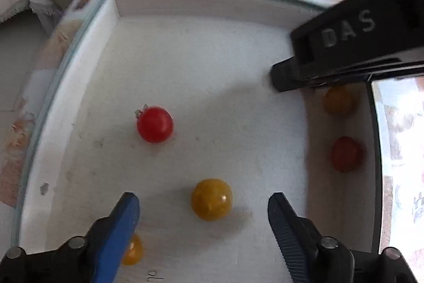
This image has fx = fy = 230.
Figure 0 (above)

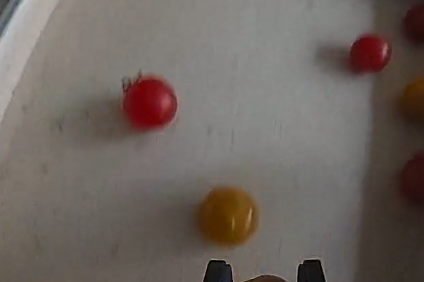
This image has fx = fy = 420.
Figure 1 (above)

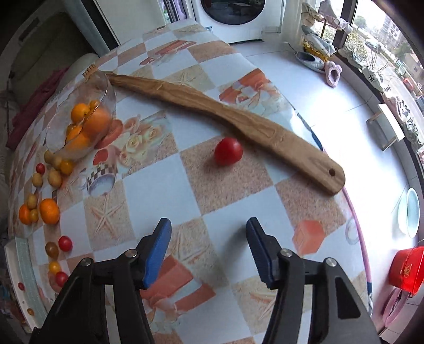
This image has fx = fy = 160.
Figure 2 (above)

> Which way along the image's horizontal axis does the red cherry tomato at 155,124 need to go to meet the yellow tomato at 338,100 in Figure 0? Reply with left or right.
right
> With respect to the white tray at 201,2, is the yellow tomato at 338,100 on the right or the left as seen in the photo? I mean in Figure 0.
right
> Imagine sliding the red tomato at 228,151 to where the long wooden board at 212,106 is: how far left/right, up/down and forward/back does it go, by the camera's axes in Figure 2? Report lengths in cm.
left by 1.2, up by 5.1, forward by 2.3
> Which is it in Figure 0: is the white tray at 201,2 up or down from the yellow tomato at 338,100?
up
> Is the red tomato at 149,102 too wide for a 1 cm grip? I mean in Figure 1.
Yes
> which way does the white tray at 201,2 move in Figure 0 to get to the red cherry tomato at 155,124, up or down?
down
